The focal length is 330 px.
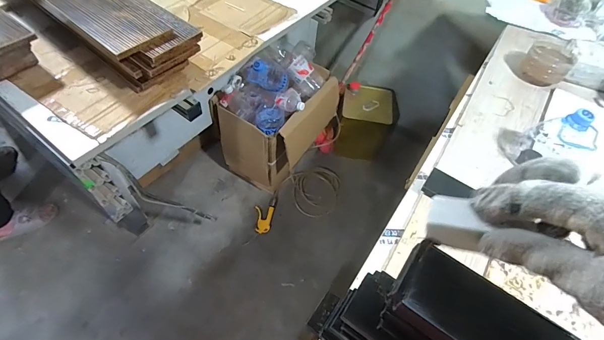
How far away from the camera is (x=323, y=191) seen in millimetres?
1629

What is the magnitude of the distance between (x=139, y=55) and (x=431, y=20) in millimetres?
1275

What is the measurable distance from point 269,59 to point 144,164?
0.636 metres

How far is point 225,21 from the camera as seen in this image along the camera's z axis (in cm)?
87.6

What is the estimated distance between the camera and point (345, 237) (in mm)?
1465

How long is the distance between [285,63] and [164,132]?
562 millimetres

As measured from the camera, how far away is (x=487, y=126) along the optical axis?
711mm

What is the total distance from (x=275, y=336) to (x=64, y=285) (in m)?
0.893

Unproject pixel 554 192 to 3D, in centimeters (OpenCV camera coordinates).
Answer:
(14.3, 1.3, 18.5)

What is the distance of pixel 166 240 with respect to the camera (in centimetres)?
144.2

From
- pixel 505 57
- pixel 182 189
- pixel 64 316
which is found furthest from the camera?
pixel 182 189

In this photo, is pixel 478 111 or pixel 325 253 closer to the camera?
pixel 478 111

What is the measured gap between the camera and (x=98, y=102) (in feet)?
2.202

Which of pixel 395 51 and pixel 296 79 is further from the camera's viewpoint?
pixel 395 51

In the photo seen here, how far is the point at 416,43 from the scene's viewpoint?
1.526 m

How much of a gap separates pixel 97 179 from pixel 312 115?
859mm

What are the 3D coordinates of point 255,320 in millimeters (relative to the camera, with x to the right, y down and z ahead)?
(-182, 592, 1284)

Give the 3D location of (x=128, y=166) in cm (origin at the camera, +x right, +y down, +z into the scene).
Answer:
(-61.4, -1.3, 115.0)

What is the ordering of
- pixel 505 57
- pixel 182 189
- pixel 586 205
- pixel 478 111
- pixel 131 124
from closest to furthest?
1. pixel 586 205
2. pixel 131 124
3. pixel 478 111
4. pixel 505 57
5. pixel 182 189

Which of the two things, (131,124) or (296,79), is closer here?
(131,124)

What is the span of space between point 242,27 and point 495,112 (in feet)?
2.179

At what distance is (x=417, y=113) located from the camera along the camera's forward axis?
1671 millimetres

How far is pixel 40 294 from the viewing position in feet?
4.351
